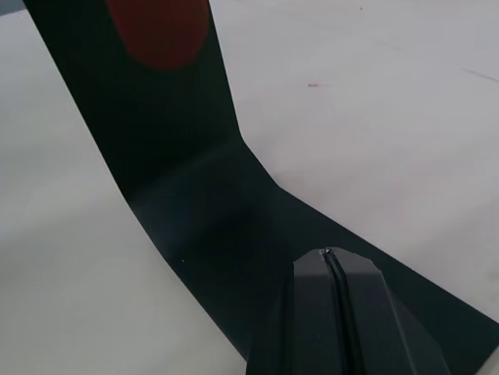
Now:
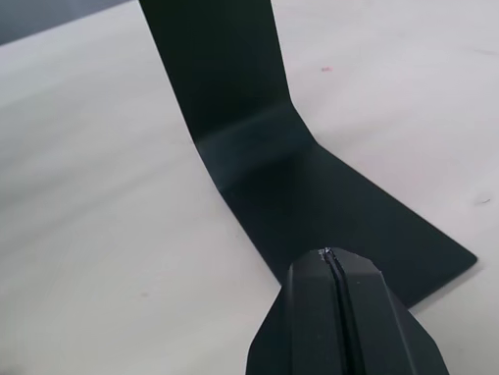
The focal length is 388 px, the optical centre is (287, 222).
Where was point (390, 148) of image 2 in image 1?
[389, 192]
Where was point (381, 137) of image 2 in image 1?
[378, 177]
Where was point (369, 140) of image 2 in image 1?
[363, 180]
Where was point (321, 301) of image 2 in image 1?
on the gripper
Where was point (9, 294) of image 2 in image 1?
out of view
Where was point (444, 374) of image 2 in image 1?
on the gripper
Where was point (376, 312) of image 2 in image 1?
on the gripper
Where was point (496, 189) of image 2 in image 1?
out of view
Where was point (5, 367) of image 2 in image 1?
out of view
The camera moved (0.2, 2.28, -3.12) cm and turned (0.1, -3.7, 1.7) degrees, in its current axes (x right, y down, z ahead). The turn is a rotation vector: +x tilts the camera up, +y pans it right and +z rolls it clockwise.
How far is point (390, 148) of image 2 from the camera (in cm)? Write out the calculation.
In image 1: (389, 192)
Lens distortion: small
Without the rotation = (389, 192) rotated by (-0.1, 3.7, -1.7) degrees = (415, 189)
Parallax in y = 189 - 148 = 41 px
Pixels from centre = 189 - 222 = -33 px
Depth = (focal length · move down - pixels from centre · move ahead) / parallax = (388 · 2.28 - (-33) · (-3.12)) / 41 = (884.64 - 102.96) / 41 = 781.68 / 41 = 19.1 cm
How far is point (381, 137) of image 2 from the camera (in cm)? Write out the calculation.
In image 1: (378, 177)
Lens distortion: small
Without the rotation = (378, 177) rotated by (-0.1, 3.7, -1.7) degrees = (403, 174)
Parallax in y = 174 - 137 = 37 px
Pixels from centre = 174 - 222 = -48 px
Depth = (focal length · move down - pixels from centre · move ahead) / parallax = (388 · 2.28 - (-48) · (-3.12)) / 37 = (884.64 - 149.76) / 37 = 734.88 / 37 = 19.9 cm
